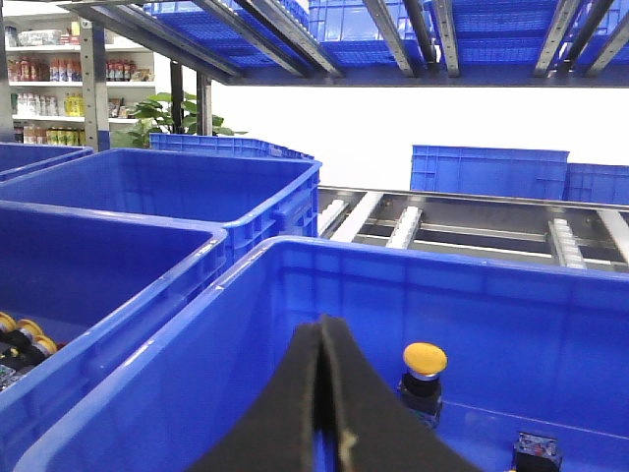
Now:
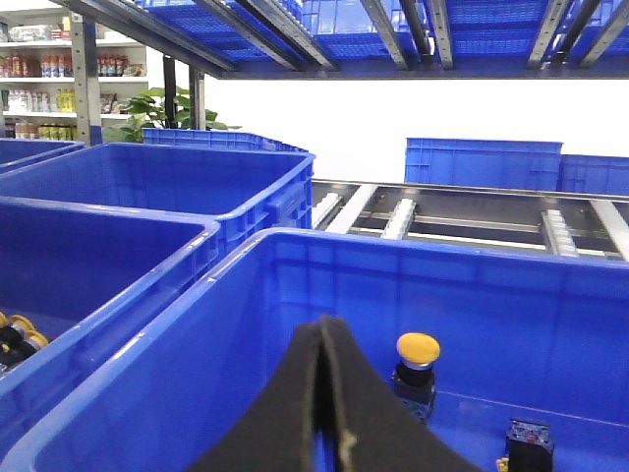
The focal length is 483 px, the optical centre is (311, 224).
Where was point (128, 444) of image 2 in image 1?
[136, 452]
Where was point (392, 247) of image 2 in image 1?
[399, 256]
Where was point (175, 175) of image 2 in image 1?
[182, 181]
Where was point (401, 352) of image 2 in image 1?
[407, 362]
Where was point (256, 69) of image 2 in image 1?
[262, 75]
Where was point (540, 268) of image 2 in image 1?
[547, 280]
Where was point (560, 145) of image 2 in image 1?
[567, 153]
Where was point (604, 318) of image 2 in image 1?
[612, 330]
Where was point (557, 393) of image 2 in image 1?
[564, 405]
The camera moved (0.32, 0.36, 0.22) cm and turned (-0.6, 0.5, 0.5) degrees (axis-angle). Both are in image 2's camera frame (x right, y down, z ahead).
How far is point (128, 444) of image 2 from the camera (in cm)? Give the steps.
Same point in image 1: (136, 452)
Lens distortion: small
Corrected for the turn = (136, 452) rotated by (0.6, -0.5, -0.5) degrees = (134, 448)
Disparity in x = 134 - 128 = 6 px, too small to triangulate
Depth ~ 30.3 cm
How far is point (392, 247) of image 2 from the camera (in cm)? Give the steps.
Same point in image 1: (399, 256)
Lens distortion: small
Corrected for the turn = (399, 256) rotated by (0.6, -0.5, -0.5) degrees = (395, 250)
Disparity in x = 395 - 392 = 3 px, too small to triangulate
Depth ~ 45.4 cm
